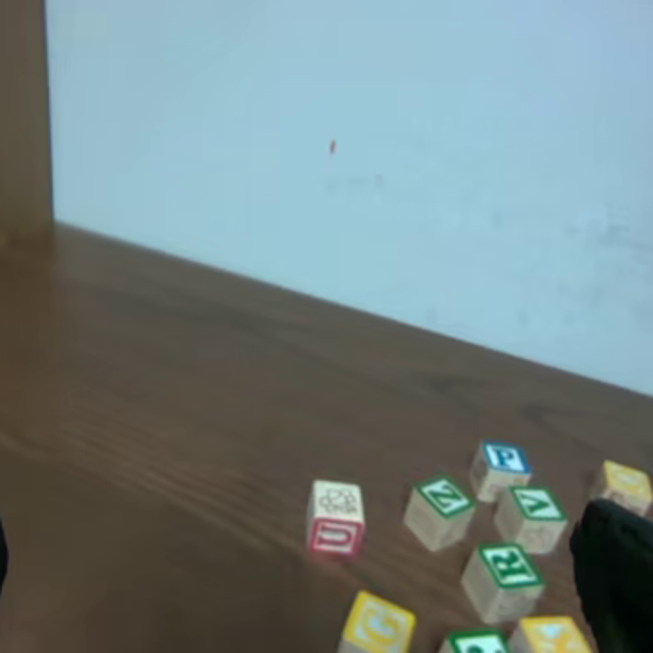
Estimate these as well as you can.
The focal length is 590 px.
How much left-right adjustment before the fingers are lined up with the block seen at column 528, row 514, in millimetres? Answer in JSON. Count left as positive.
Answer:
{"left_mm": -154}
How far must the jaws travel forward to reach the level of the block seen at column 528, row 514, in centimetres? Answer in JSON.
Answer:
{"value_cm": 21.0}
